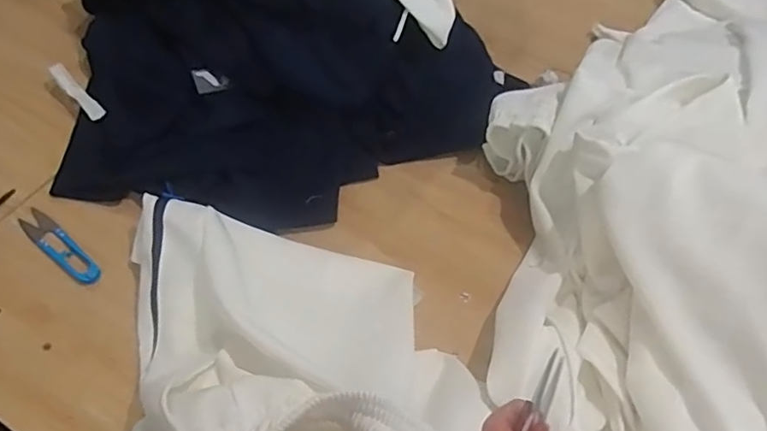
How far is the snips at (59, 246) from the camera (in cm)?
59.3
